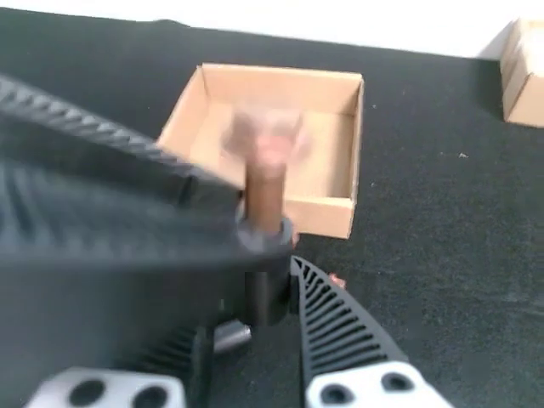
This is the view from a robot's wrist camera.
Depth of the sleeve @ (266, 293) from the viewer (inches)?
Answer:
4.7
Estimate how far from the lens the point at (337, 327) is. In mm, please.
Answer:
96
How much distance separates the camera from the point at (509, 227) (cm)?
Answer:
29.2
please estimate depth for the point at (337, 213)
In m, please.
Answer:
0.279
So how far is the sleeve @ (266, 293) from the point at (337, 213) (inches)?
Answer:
6.6
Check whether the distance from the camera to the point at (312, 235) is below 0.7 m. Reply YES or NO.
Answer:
YES
